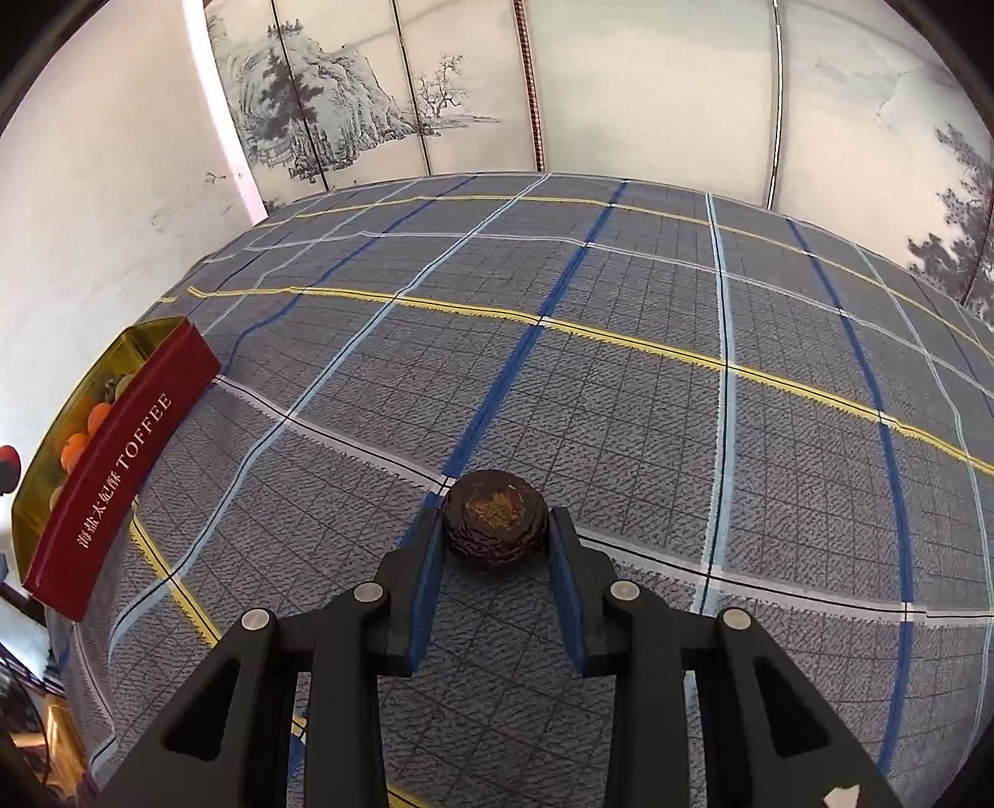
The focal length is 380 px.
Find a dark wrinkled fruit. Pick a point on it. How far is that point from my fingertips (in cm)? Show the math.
Where the fingertips would meet: pixel (498, 527), depth ≈ 12.9 cm
Dark wrinkled fruit: pixel (495, 517), depth ≈ 11.1 cm
Forward = object depth − fingertip depth = 11.1 − 12.9 = -1.8 cm
Right of the fingertips ≈ -0.1 cm
Down from the fingertips ≈ -0.8 cm
Distance = √(forward² + right² + down²) = √((-1.8)² + (-0.1)² + (-0.8)²) = 2.0 cm
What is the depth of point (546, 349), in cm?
19.1
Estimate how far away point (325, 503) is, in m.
0.147
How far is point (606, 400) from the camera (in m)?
0.164
